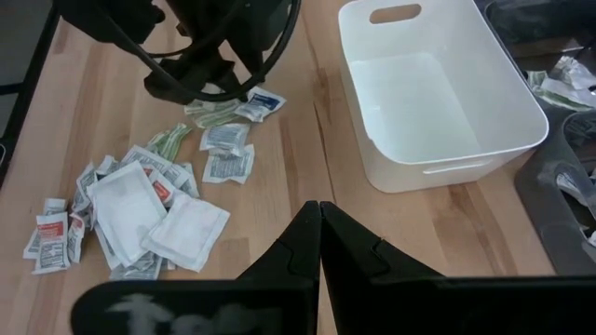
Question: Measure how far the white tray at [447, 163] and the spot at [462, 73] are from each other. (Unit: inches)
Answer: 6.0 inches

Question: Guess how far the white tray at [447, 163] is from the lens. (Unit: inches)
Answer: 9.1 inches

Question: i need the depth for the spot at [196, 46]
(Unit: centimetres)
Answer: 28.1 centimetres

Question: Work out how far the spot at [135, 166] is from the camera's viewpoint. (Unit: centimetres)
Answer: 29.9 centimetres

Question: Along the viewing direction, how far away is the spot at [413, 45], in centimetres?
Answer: 36.6 centimetres

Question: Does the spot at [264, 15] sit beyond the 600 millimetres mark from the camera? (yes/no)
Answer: no

